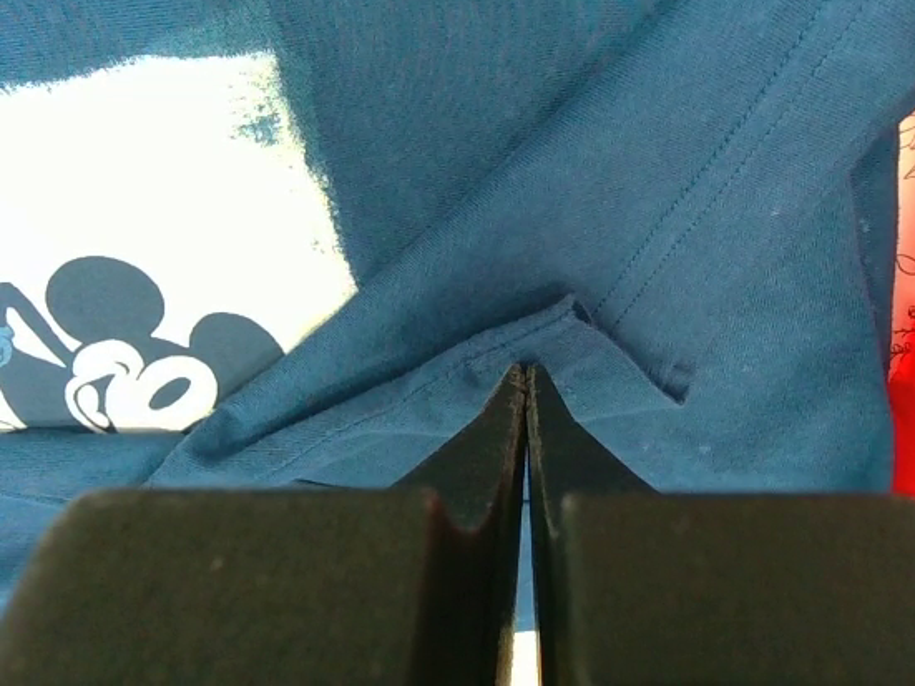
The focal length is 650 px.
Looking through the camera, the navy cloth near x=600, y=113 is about fourteen centimetres away.
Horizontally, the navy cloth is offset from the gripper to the right.
